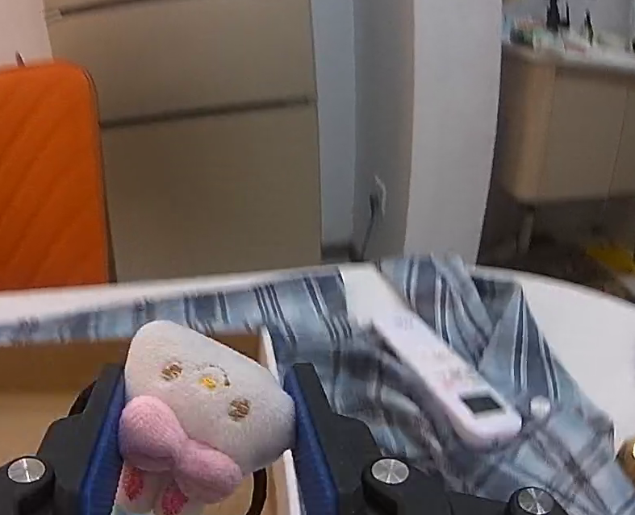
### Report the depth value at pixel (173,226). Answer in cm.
104.5 centimeters

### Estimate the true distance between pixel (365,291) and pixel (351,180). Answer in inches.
51.7 inches

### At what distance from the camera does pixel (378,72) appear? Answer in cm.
128.9 centimeters

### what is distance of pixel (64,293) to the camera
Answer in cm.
38.4 centimeters

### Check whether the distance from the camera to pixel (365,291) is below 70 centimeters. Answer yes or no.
Yes

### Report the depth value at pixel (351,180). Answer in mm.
1678 millimeters

